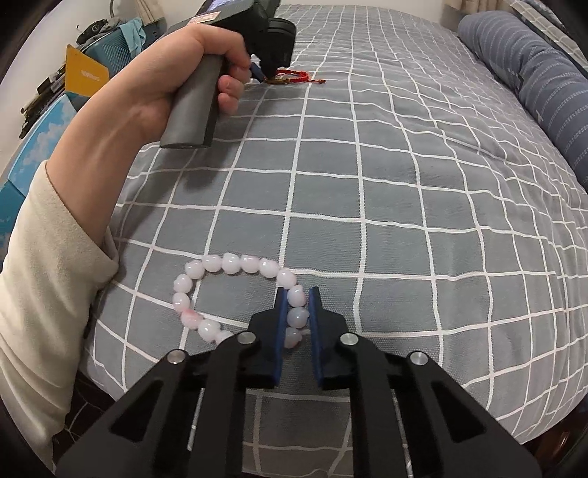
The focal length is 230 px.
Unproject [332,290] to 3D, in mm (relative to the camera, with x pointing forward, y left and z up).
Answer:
(124, -18, -28)

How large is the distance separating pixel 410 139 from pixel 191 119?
7.29 inches

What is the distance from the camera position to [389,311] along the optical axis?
115mm

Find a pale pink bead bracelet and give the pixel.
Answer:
(235,291)

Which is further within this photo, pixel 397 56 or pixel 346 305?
pixel 397 56

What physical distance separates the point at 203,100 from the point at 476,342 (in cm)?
24.0

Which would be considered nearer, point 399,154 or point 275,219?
point 275,219

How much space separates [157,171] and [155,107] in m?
0.08

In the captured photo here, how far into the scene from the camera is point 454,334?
0.10 m

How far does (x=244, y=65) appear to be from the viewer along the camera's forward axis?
0.14 meters

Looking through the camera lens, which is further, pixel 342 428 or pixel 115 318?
pixel 115 318

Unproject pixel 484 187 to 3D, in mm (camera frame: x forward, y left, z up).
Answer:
(153, -170, 48)

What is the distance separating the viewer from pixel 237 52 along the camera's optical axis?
12.8 cm

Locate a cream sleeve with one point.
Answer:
[48, 265]

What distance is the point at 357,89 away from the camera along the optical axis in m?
0.23

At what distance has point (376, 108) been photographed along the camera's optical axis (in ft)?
0.67

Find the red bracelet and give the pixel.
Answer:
(294, 77)

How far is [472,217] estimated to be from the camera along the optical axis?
0.14 meters

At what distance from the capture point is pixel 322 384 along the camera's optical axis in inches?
2.52
